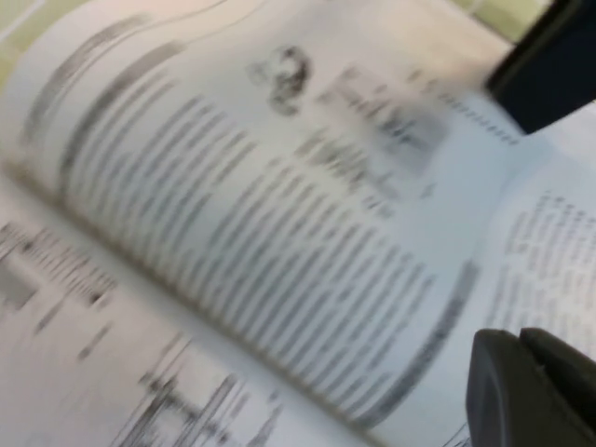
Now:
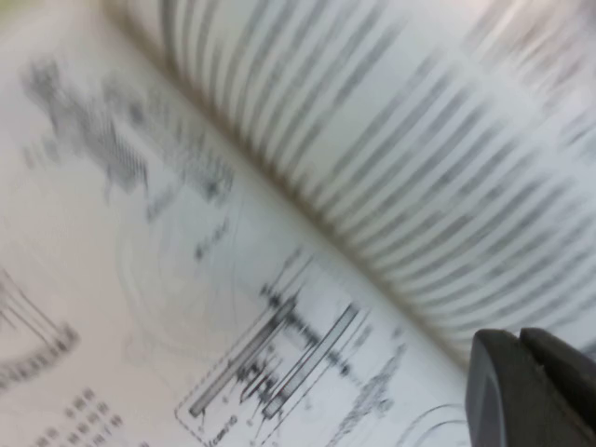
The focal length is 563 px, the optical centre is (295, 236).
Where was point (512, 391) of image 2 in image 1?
on the gripper
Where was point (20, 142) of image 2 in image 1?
out of view
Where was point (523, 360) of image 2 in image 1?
on the gripper
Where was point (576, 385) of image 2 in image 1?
on the gripper
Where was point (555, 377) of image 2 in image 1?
on the gripper
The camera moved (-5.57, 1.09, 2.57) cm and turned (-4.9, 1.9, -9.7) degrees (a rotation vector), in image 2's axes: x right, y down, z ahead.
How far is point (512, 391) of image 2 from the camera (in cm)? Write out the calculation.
Same point in image 1: it moves with the camera, so can't triangulate
Estimated depth: about 8.2 cm
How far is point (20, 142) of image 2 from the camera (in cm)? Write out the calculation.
Same point in image 1: out of view, so can't triangulate
Estimated depth: about 16.1 cm
